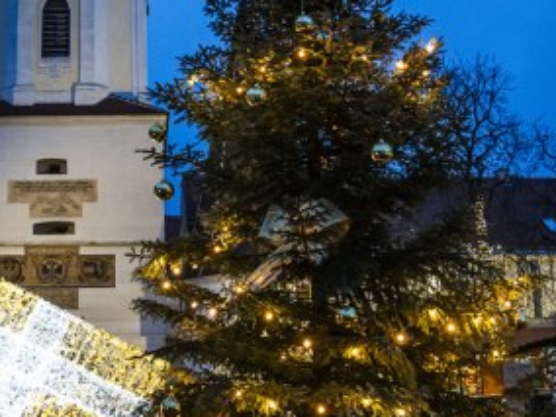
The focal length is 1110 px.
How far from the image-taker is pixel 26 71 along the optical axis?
125 feet

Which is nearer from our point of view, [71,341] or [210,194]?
[210,194]

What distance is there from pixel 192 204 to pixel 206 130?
43.6 meters

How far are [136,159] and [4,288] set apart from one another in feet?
65.8

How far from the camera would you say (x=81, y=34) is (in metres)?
38.2

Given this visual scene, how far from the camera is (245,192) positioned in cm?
1259

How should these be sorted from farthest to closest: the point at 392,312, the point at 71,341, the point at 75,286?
1. the point at 75,286
2. the point at 71,341
3. the point at 392,312

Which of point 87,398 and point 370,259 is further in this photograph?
point 87,398

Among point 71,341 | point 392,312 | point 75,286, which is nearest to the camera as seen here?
point 392,312

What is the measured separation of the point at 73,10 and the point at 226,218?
1089 inches

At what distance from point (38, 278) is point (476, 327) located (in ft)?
83.8

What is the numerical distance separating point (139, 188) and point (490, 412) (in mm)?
26042

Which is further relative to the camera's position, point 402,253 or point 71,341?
point 71,341

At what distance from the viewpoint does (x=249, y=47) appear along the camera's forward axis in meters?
12.5

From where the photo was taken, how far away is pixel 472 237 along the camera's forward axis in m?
12.6

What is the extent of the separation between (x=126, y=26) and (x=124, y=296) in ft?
33.1

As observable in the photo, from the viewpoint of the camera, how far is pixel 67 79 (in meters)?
38.2

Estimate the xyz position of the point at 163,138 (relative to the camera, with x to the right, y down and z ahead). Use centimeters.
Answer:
(-138, -85, 1328)

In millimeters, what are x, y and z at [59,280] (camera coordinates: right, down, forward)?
(-7049, 2336, 35684)

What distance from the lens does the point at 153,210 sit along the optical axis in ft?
120

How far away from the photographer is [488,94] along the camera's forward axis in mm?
37022

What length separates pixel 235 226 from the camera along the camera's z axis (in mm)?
12746

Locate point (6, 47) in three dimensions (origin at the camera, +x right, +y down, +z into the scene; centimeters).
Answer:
(-961, -568, 3859)
